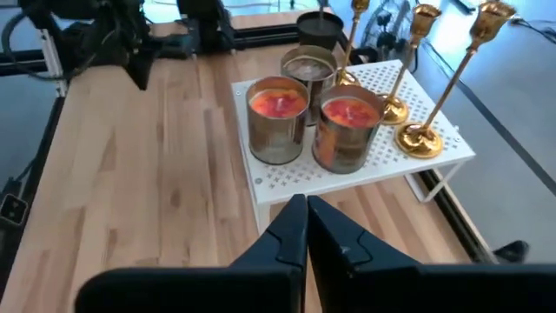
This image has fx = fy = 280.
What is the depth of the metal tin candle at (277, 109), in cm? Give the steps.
Real size ~ 11.0 cm
Opposite edges: (277, 76), (277, 163)
Apparent size = 163 - 76 = 87 px
Distance from the camera = focal length * real size / apparent size = 280 * 11.0 / 87 = 35.4 cm
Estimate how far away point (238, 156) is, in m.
0.580
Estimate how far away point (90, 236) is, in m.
0.474
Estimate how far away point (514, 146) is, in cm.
173.4
